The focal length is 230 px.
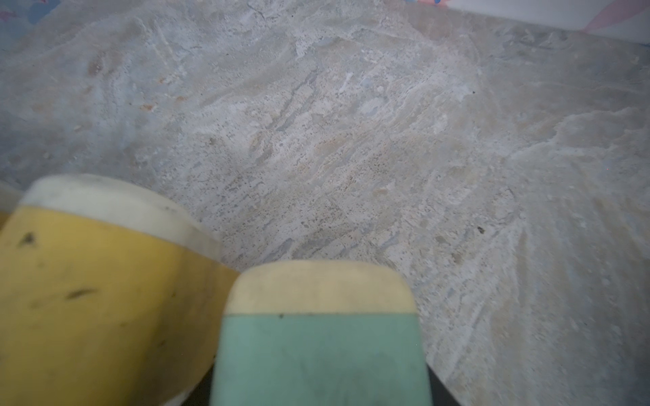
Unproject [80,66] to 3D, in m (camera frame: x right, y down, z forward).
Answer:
(-0.206, -0.113, 0.195)

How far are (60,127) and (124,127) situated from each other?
0.156 feet

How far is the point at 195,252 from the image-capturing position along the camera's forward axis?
83mm

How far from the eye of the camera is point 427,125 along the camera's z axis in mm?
179

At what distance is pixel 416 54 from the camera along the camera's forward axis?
0.686ft

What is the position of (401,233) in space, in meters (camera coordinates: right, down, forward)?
(0.052, 0.016, 0.146)

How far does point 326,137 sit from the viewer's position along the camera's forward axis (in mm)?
173

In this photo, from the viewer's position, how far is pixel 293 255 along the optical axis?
13.9cm

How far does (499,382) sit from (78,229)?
183mm

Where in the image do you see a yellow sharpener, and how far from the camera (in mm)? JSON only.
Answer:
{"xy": [88, 299], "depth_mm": 55}

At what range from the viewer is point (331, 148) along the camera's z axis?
169 millimetres

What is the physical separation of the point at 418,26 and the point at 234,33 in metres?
0.179

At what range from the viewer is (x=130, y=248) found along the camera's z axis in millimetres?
63

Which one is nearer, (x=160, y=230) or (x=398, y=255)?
(x=160, y=230)

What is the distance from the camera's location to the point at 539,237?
0.147 m

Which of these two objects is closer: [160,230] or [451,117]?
[160,230]

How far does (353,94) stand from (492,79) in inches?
4.94
